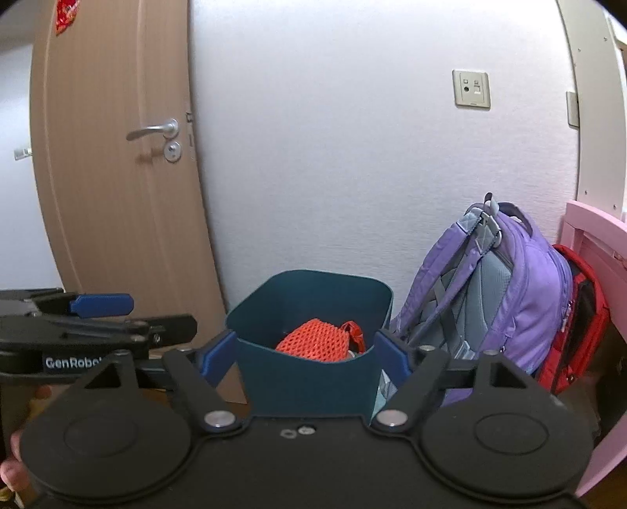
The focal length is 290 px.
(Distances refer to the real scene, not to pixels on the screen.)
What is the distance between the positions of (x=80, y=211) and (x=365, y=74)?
965mm

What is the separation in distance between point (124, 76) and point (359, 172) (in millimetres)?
724

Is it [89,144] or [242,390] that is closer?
[89,144]

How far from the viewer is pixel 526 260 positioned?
32.1 cm

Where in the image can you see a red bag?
(580, 313)

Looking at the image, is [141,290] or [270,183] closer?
[270,183]

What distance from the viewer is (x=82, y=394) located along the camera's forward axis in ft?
0.171

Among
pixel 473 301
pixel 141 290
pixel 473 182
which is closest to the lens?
pixel 473 301

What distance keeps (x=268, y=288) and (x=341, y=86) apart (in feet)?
1.563

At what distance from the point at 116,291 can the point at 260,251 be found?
57.0 cm

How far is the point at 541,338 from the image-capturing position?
0.349m

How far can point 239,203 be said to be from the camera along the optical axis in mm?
788

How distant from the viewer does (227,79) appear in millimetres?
637

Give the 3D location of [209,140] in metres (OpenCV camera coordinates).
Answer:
(-0.285, -0.357, 0.732)

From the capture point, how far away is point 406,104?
1.775ft

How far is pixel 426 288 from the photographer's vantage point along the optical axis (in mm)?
556

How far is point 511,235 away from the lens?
345 mm

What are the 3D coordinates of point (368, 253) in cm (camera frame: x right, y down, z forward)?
(14.5, -3.4, 72.1)
